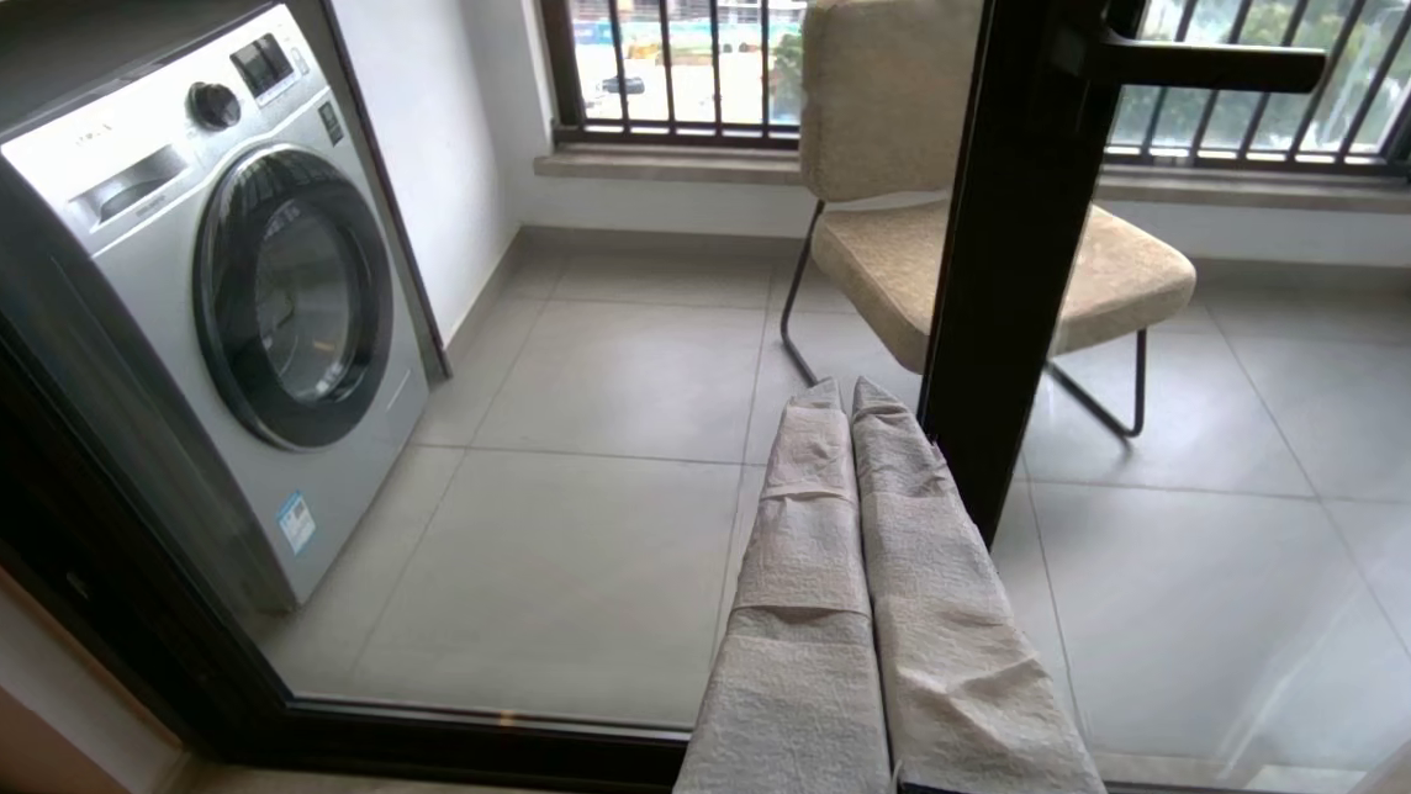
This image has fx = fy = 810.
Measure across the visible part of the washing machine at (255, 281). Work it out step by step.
Physical size ≈ 69.8 cm
Endpoints: (131, 65), (376, 492)
Apparent size = √((376 − 131)² + (492 − 65)²) = 492 px
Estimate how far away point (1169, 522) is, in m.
1.40
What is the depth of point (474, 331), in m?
1.76
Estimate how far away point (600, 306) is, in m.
1.83
